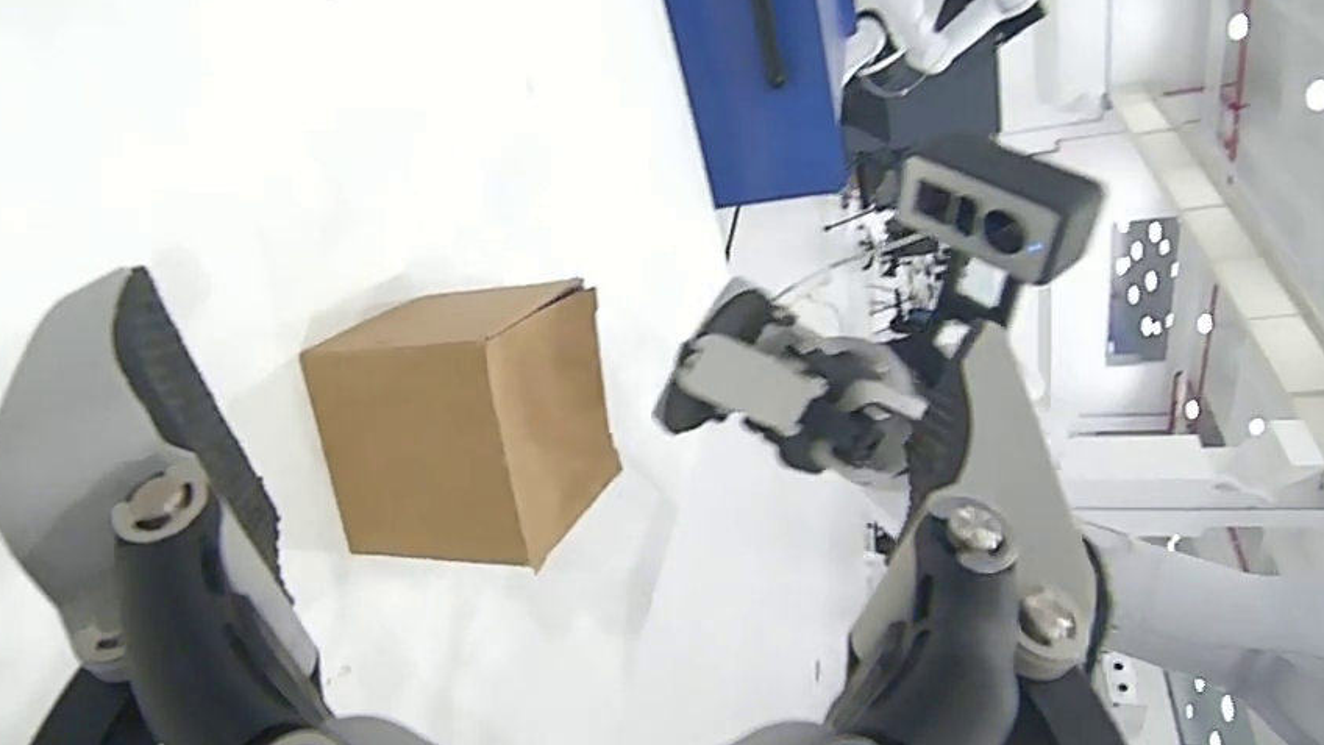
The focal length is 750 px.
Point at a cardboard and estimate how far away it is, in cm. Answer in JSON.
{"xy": [458, 411], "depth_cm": 24.3}
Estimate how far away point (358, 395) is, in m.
0.257
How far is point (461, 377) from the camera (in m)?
0.240
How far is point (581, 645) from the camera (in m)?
0.438
